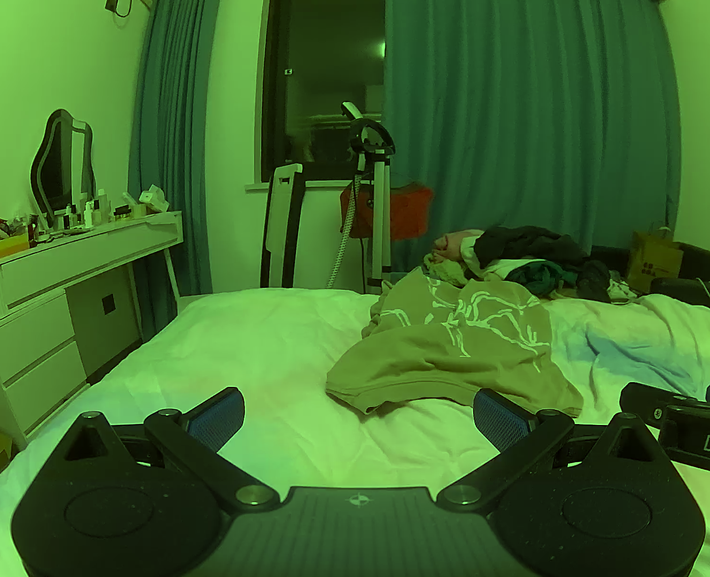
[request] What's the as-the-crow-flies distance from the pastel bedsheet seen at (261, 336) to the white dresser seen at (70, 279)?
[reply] about 883 millimetres
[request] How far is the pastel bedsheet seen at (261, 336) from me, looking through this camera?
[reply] about 535 millimetres
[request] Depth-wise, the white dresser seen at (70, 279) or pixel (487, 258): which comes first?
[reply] the white dresser seen at (70, 279)
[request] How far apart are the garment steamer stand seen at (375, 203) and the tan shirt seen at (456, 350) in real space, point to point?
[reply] about 806 millimetres
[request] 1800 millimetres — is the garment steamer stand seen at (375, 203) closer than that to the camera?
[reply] yes
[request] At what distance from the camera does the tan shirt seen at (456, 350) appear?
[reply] about 439 millimetres
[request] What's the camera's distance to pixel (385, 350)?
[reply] about 445 millimetres
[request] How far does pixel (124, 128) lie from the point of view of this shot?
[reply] about 1472 millimetres
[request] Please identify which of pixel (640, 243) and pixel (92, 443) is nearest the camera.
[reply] pixel (92, 443)
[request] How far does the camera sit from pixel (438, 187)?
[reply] about 1607 millimetres
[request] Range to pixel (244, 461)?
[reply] about 297 millimetres
